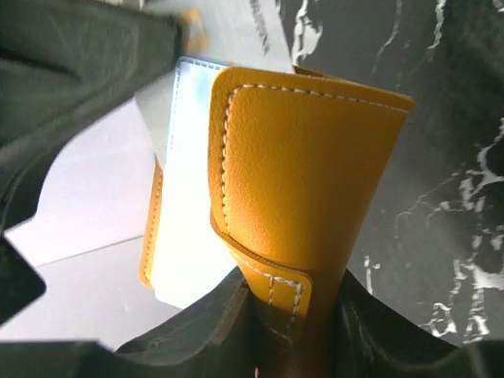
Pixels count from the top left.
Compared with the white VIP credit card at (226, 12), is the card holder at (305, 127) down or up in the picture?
down
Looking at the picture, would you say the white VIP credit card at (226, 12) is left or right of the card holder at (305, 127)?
left
